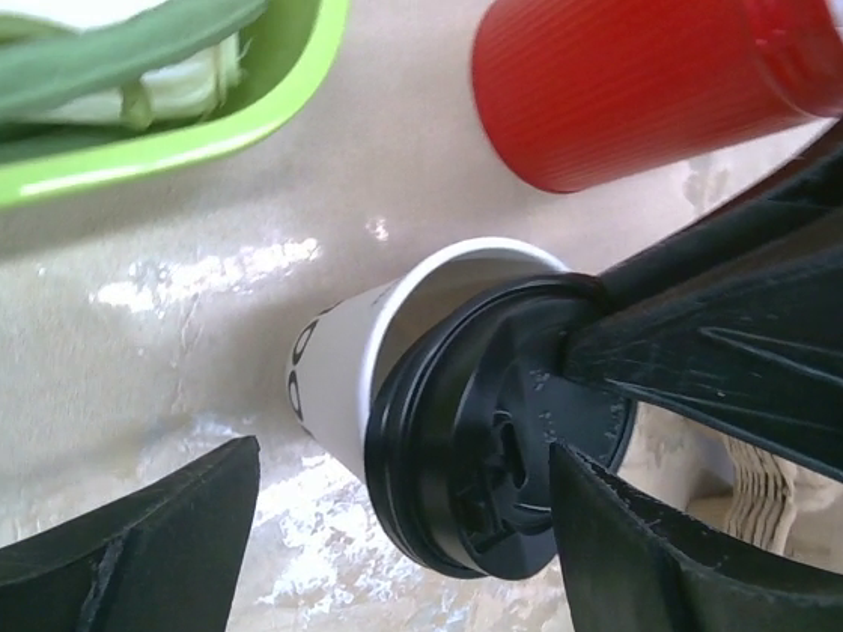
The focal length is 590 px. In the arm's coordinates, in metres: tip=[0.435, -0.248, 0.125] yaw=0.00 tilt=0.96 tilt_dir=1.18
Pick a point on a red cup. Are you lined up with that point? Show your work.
Red cup: pixel (602, 85)
Where the gripper would land, going straight down: (400, 453)
Offset right in the picture: about 0.101 m
Offset up in the picture: about 0.132 m
Picture right, in the arm's axes = (cos(yaw), sin(yaw)) = (cos(0.00), sin(0.00)) = (1.000, 0.000)
Picture up, in the arm's axes = (-sin(yaw), cos(yaw)) = (0.000, 1.000)
Move = offset right * picture right + offset up * picture up = 0.101 * (1.000, 0.000) + 0.132 * (0.000, 1.000) = (0.101, 0.132) m
New position = tip + move = (0.435, -0.248) + (0.101, 0.132) = (0.536, -0.116) m
Length of the move = sqrt(0.101^2 + 0.132^2) = 0.166 m
Lined up (within 0.02 m)? 0.166 >= 0.02, so no
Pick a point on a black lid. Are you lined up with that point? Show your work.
Black lid: pixel (470, 413)
Where the gripper would land, going straight down: (400, 453)
Offset right in the picture: about 0.013 m
Offset up in the picture: about 0.011 m
Picture right, in the arm's axes = (cos(yaw), sin(yaw)) = (cos(0.00), sin(0.00)) = (1.000, 0.000)
Picture up, in the arm's axes = (-sin(yaw), cos(yaw)) = (0.000, 1.000)
Move = offset right * picture right + offset up * picture up = 0.013 * (1.000, 0.000) + 0.011 * (0.000, 1.000) = (0.013, 0.011) m
New position = tip + move = (0.435, -0.248) + (0.013, 0.011) = (0.448, -0.237) m
Length of the move = sqrt(0.013^2 + 0.011^2) = 0.017 m
Lined up (within 0.02 m)? 0.017 < 0.02, so yes
